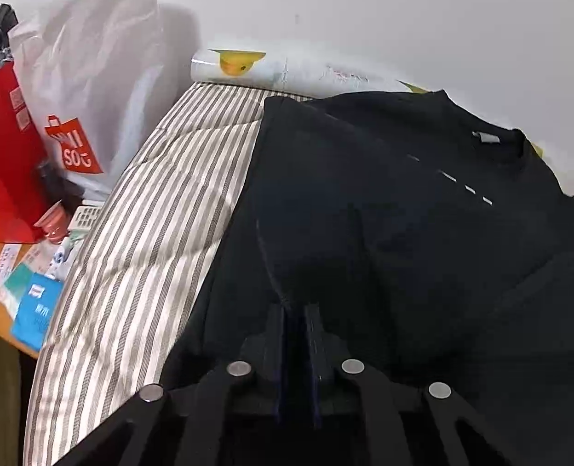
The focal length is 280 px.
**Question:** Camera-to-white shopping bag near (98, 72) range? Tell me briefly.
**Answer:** Roughly 8.9 inches from the viewpoint.

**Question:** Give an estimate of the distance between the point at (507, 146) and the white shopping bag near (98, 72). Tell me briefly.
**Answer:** Somewhere around 21.1 inches.

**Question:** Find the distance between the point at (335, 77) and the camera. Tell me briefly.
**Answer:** The depth is 11.7 inches.

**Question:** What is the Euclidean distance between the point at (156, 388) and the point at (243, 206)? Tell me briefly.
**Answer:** Best guess: 4.9 inches.

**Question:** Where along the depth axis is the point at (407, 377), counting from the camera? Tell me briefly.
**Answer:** The camera is 4.6 inches from the point at (407, 377).

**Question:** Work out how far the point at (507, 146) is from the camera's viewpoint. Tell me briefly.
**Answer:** 11.7 inches, roughly.

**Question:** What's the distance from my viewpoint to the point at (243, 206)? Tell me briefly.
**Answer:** 6.8 inches from the camera.

